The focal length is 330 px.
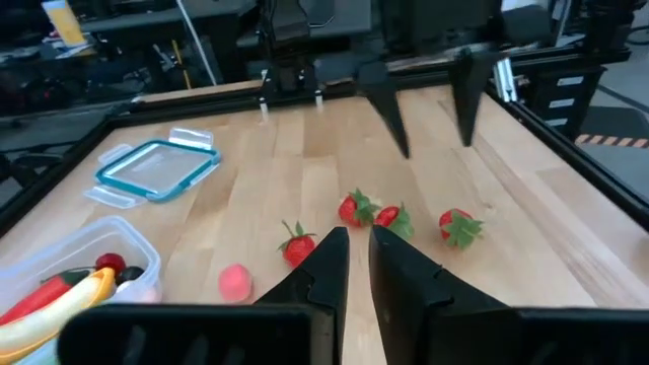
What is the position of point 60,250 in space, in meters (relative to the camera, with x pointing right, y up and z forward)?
(-0.253, -0.062, 0.308)

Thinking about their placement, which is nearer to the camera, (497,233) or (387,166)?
(497,233)

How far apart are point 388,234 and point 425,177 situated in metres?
0.328

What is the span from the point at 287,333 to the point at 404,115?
551mm

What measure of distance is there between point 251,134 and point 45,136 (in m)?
3.170

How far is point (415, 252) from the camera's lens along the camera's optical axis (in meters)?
0.085

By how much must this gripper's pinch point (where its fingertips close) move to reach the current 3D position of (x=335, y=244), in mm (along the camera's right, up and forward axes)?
(-8, 3, -20)

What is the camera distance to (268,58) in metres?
0.594

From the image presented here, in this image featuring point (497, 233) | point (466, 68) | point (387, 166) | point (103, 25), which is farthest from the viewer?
point (103, 25)

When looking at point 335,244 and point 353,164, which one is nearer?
point 335,244

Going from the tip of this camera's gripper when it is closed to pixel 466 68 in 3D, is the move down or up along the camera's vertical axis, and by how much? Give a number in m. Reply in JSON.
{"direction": "up", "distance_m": 0.118}

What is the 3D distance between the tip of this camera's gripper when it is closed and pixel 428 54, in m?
0.219

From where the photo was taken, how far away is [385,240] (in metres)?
0.092

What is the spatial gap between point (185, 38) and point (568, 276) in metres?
0.963

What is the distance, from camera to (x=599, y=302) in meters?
0.255

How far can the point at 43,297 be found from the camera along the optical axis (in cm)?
28.4

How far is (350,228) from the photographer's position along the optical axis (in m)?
0.351

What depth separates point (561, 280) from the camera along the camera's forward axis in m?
0.275

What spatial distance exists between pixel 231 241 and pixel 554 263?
312 mm

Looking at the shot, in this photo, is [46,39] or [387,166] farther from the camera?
[46,39]

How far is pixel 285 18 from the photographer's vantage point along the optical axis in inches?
21.26

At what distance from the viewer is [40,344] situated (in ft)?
0.832

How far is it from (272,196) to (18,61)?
6.657 feet

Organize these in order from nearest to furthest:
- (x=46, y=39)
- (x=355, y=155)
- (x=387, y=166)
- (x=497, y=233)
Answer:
1. (x=497, y=233)
2. (x=387, y=166)
3. (x=355, y=155)
4. (x=46, y=39)

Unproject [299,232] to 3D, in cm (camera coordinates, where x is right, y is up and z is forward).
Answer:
(-2.7, -4.5, 31.6)

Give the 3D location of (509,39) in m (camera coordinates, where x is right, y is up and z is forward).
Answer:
(0.143, 0.116, 0.256)

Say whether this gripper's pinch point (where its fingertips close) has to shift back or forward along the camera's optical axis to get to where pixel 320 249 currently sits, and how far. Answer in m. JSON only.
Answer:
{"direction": "back", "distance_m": 0.024}
